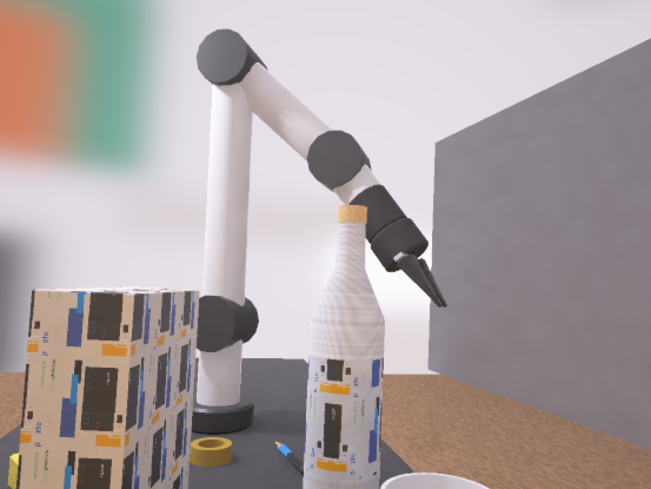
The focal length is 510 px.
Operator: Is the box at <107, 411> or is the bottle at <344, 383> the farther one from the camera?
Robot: The bottle.
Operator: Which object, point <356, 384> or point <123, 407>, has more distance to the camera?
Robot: Point <356, 384>.
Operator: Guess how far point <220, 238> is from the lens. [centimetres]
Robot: 75.8 centimetres.
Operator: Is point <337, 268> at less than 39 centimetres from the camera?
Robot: Nope.
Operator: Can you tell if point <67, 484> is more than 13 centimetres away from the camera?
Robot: Yep.
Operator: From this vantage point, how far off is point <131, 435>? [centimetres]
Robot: 31.3 centimetres.
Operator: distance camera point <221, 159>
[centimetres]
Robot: 76.7 centimetres.
